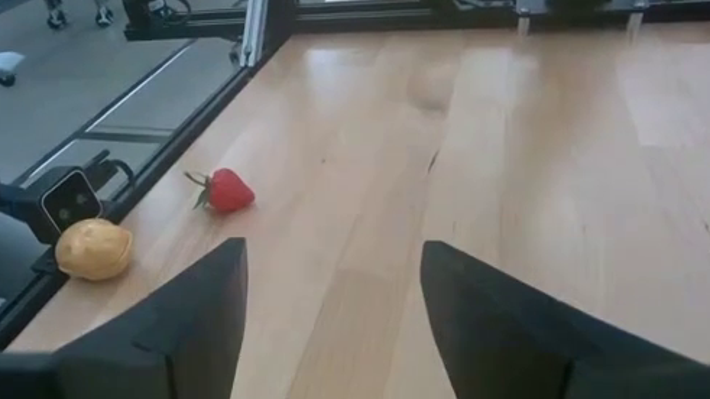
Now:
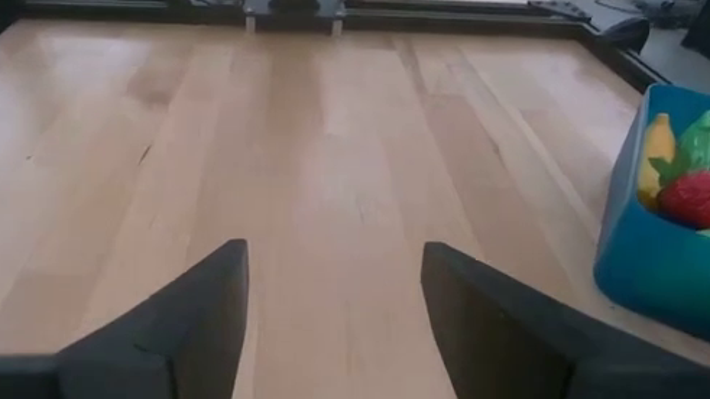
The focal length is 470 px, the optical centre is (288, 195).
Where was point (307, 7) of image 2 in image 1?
[594, 2]
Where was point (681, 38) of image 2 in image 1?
out of view
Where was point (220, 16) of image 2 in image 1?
[488, 19]
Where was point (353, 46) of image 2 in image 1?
[660, 41]
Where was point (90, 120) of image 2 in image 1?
[372, 127]
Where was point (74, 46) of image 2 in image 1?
[343, 57]
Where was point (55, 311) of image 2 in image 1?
[374, 308]
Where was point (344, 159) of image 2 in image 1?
[675, 175]
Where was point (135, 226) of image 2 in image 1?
[436, 233]
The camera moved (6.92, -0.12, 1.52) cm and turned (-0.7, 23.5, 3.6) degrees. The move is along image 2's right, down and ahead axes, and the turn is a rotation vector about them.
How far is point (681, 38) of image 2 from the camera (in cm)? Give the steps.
Same point in image 1: out of view, so can't triangulate
Depth ≈ 302.5 cm
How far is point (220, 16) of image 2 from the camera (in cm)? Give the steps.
Same point in image 1: (488, 19)
Lens distortion: small
Without the rotation = (488, 19) rotated by (0.7, -23.5, -3.6) degrees = (274, 21)
Shift in x = 274 - 220 = 54 px
Pixels from centre = 274 - 288 = -14 px
Depth = (focal length · move right - pixels from centre · move ahead) / shift = (470 · 6.92 - (-14) · 1.52) / 54 = (3252.4 - (-21.28)) / 54 = 3273.68 / 54 = 60.6 cm
